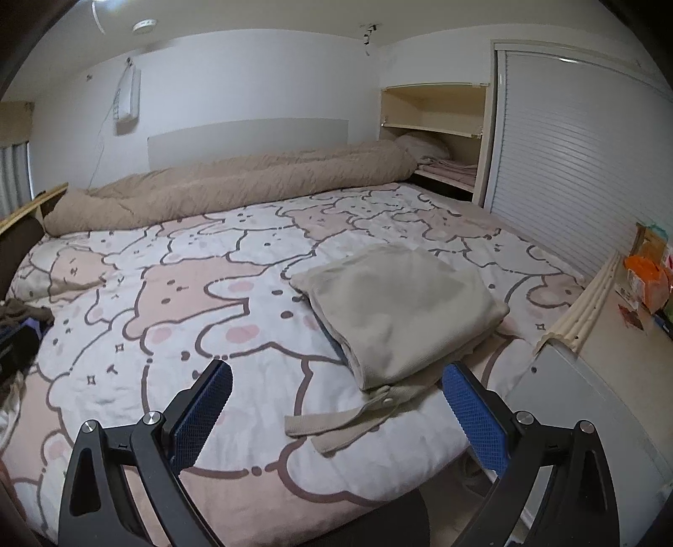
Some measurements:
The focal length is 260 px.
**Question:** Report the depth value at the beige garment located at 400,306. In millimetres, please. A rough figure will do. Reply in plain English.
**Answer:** From the viewpoint of this photo, the beige garment located at 400,306 is 400mm away.

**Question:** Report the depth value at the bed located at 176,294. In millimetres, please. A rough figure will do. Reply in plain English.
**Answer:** From the viewpoint of this photo, the bed located at 176,294 is 533mm away.

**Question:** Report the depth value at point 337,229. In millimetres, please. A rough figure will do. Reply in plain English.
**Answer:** From the viewpoint of this photo, point 337,229 is 836mm away.

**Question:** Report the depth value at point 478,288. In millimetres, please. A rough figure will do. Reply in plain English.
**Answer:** From the viewpoint of this photo, point 478,288 is 408mm away.

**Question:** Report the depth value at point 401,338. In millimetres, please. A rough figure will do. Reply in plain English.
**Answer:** From the viewpoint of this photo, point 401,338 is 355mm away.

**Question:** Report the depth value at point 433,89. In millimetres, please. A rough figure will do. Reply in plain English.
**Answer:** From the viewpoint of this photo, point 433,89 is 1032mm away.

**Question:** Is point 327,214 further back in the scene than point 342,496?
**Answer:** Yes.

